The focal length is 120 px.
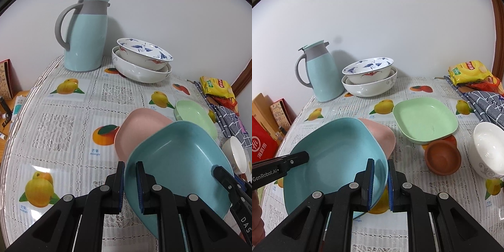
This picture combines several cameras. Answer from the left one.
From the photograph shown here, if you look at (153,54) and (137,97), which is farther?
(153,54)

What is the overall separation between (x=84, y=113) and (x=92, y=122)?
0.089ft

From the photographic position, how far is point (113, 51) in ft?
1.015

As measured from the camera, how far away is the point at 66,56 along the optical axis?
0.916 feet

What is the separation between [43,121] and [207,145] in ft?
0.956

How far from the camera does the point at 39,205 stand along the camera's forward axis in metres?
0.116

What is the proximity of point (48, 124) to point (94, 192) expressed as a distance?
0.629ft

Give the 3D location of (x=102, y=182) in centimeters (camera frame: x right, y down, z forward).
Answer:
(-3.9, 8.8, 17.0)

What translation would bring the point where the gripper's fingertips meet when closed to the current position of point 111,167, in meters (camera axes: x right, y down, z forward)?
(-0.029, 0.024, 0.062)

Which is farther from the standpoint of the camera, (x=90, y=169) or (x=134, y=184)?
(x=90, y=169)

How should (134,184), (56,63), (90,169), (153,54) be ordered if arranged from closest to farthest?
(134,184), (90,169), (56,63), (153,54)

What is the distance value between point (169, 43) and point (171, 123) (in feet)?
1.405

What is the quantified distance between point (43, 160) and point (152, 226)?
0.187 metres

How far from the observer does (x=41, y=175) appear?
146mm

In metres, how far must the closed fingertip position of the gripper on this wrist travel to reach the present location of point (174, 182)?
0.063

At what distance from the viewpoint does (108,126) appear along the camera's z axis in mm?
232

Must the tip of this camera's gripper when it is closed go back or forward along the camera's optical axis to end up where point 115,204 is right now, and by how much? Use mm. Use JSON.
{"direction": "back", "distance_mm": 65}

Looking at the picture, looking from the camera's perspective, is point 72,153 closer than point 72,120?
Yes

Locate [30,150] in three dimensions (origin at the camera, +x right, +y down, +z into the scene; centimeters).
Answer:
(-17.4, 4.0, 16.0)

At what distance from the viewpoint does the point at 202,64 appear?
446mm

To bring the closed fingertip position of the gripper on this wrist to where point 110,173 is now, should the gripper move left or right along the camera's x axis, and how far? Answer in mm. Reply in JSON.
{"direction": "left", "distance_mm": 29}

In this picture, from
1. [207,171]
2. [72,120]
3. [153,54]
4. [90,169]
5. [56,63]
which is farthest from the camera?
[153,54]

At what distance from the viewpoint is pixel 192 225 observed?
4.1 cm

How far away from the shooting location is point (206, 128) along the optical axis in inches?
12.29

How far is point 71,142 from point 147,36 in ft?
1.448

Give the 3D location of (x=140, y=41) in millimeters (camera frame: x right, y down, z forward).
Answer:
(50, -314, 356)

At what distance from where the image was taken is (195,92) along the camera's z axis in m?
0.447
